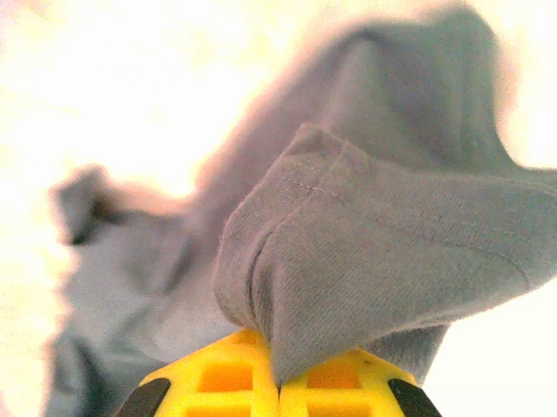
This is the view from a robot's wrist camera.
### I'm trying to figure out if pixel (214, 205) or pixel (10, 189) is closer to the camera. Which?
pixel (214, 205)

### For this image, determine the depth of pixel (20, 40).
32.1 centimetres

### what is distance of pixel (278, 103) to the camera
21.3 centimetres

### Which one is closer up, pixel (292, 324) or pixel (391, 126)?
pixel (292, 324)

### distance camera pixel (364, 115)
17.3 centimetres

